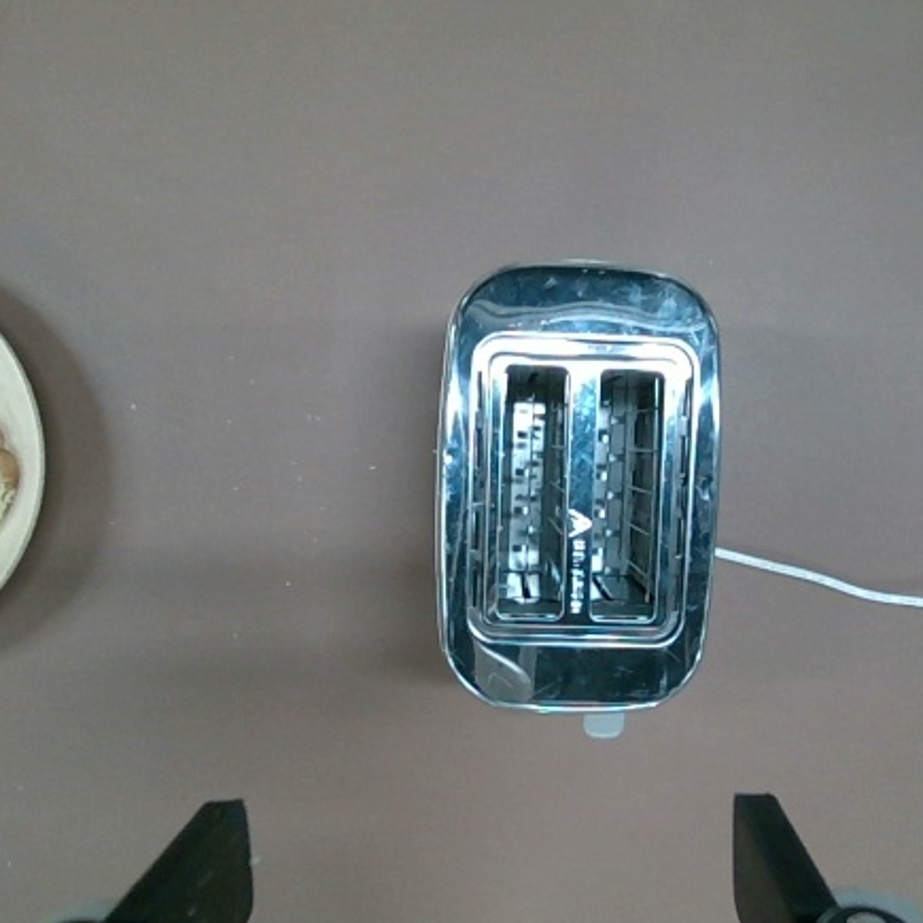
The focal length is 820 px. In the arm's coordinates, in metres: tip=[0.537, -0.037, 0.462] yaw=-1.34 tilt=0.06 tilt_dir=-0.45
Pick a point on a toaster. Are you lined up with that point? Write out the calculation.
Toaster: at (580, 372)
Going straight down, the gripper lands at: (503, 582)
Gap right in the picture ≈ 0.043 m
Gap up in the picture ≈ 0.114 m
Picture right, in the arm's axes = (cos(yaw), sin(yaw)) = (cos(-1.34), sin(-1.34)) = (0.229, -0.973)
Picture up, in the arm's axes = (-sin(yaw), cos(yaw)) = (0.973, 0.229)
Move = gap right * picture right + gap up * picture up = 0.043 * (0.229, -0.973) + 0.114 * (0.973, 0.229) = (0.121, -0.016) m
Target = tip + move = (0.537, -0.037) + (0.121, -0.016) = (0.658, -0.053) m
Length of the move = sqrt(0.121^2 + (-0.016)^2) = 0.122 m
Lined up (within 0.02 m)? 0.122 >= 0.02, so no
